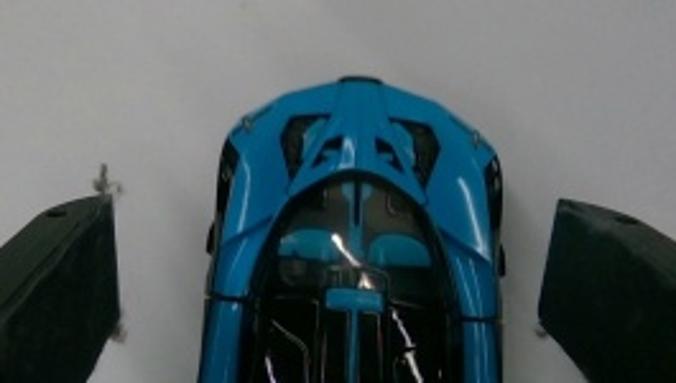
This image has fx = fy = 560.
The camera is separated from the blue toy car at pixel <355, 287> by 12 cm.
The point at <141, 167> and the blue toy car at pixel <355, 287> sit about 8 cm from each other.
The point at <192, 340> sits 14 cm from the camera.
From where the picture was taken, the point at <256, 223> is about 12 cm away.
